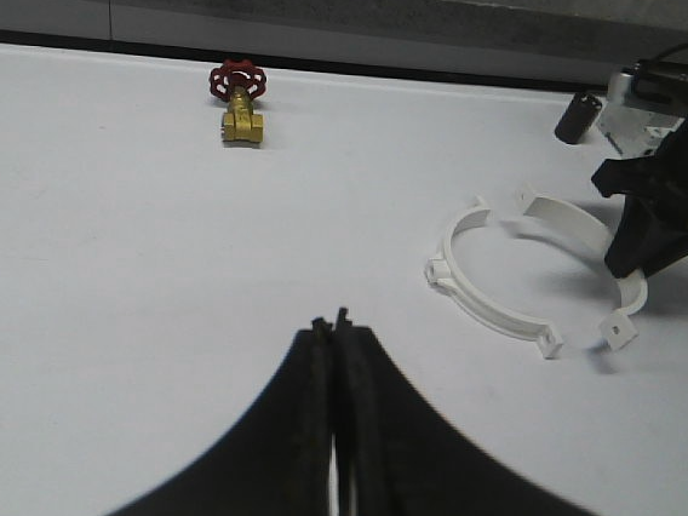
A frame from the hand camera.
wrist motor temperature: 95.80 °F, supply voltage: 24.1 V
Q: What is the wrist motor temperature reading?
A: 95.80 °F
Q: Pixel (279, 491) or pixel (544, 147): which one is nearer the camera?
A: Pixel (279, 491) is in front.
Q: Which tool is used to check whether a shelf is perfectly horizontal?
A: A spirit level
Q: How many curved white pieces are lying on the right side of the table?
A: There are two curved white pieces.
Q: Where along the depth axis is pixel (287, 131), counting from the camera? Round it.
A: I'd estimate 21 in.
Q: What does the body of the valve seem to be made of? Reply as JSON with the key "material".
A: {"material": "brass"}
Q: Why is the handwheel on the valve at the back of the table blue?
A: The valve's handwheel is red, not blue.
